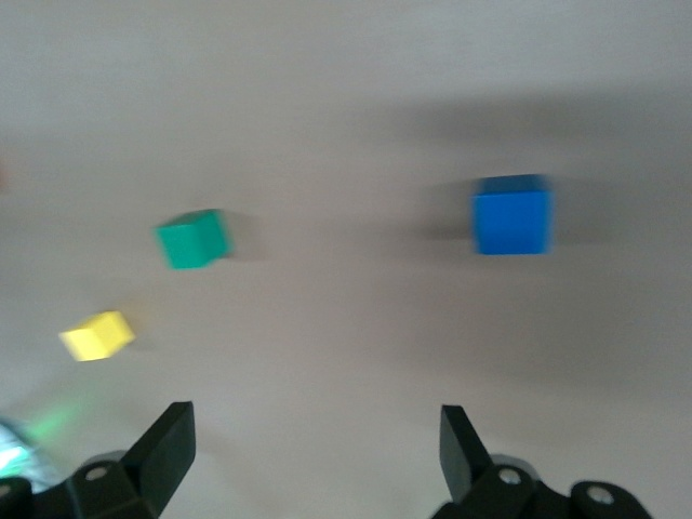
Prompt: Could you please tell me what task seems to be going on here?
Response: Probably picking up coloured blocks

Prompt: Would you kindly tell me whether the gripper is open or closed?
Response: The gripper is open, with its two fingers apart.

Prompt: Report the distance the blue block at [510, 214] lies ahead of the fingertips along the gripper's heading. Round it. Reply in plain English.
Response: The approach depth from the fingertips to the blue block at [510, 214] is about 15 cm.

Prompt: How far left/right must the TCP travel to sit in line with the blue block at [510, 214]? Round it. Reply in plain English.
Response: Compared with the fingertips, the blue block at [510, 214] sits off to the side by 13 cm right.

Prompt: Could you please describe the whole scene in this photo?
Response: Three coloured blocks, one blue, one green and one yellow, sit apart from each other on a plain grey surface. Two black gripper fingers reach in from the bottom edge, and there is a shiny object with a green glow in the lower left corner.

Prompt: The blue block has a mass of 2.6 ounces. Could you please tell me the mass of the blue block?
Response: 2.6 ounces

